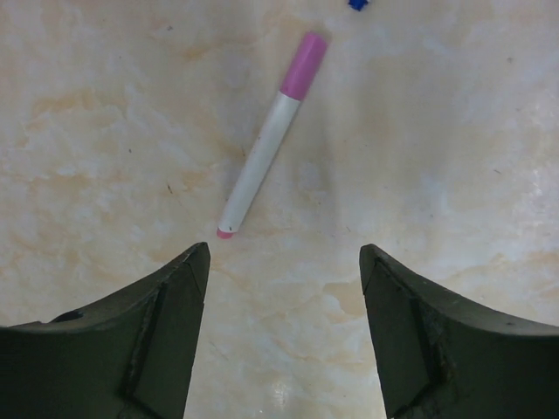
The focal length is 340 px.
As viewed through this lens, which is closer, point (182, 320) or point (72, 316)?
point (72, 316)

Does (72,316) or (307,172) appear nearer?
(72,316)

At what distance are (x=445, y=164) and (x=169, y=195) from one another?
0.533ft

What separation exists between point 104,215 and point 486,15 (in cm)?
24.9

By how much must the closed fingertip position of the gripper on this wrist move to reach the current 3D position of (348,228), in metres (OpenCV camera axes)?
(0.036, -0.009, 0.047)

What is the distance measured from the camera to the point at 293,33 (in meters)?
0.170

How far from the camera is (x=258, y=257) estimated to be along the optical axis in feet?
0.711

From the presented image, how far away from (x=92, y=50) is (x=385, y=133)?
0.578 feet

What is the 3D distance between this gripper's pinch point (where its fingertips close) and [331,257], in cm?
6.2

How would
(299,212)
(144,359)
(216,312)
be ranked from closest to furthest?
(144,359), (299,212), (216,312)

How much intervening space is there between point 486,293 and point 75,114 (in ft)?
0.887

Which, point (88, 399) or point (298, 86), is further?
point (298, 86)

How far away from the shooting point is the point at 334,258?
205mm

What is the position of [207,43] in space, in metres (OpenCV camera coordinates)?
(-0.041, -0.090, 0.182)

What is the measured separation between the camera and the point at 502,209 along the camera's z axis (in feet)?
0.567

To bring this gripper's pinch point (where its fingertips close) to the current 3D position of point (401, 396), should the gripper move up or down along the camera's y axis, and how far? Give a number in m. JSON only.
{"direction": "down", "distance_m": 0.034}

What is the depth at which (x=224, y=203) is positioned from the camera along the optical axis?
0.690 ft

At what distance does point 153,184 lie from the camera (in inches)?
8.61

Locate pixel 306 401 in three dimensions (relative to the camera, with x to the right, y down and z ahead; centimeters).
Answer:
(1.6, 13.9, 24.6)

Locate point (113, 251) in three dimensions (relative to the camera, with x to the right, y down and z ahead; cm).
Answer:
(-12.3, 3.0, 24.5)

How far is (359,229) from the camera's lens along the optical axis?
19.5cm

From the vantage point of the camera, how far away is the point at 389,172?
0.181 m

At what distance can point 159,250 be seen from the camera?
235 millimetres

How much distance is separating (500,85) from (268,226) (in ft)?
0.455

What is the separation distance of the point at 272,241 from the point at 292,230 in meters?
0.015

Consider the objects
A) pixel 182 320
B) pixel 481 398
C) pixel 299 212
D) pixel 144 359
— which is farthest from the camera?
pixel 299 212

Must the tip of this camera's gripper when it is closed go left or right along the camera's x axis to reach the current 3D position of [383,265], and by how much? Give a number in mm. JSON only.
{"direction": "right", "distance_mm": 33}
